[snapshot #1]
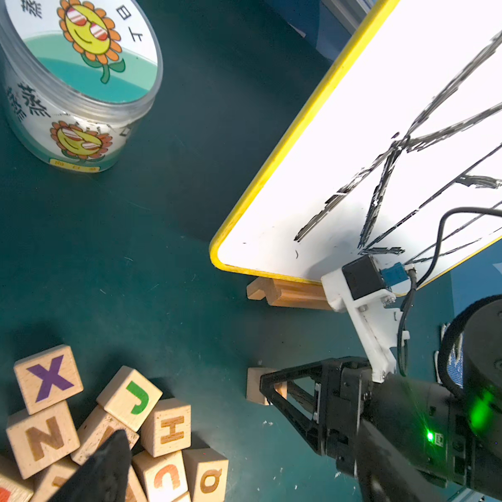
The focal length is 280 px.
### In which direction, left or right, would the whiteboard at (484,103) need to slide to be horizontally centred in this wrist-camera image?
Left.

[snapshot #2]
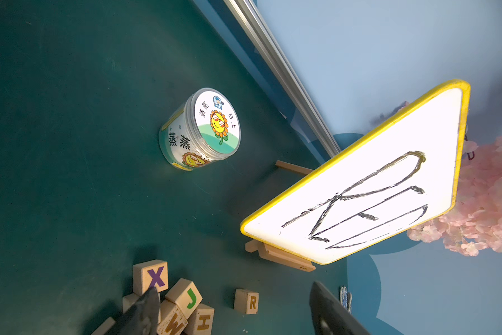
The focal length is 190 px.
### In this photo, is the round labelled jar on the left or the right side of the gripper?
Left.

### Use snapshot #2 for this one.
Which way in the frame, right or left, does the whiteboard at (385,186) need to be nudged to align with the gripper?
Left.

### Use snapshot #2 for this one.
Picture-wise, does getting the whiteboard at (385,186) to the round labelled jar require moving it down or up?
Up.

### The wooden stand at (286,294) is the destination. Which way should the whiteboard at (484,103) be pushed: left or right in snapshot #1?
Left.

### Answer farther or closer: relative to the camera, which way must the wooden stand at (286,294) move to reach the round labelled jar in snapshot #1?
Closer.

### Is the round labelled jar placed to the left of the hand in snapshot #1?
Yes.

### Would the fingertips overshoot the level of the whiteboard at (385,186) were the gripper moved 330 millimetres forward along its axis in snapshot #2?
Yes.

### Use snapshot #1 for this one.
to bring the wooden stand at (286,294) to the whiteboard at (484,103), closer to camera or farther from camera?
Closer.

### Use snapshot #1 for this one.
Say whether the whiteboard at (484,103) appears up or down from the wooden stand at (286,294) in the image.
Up.

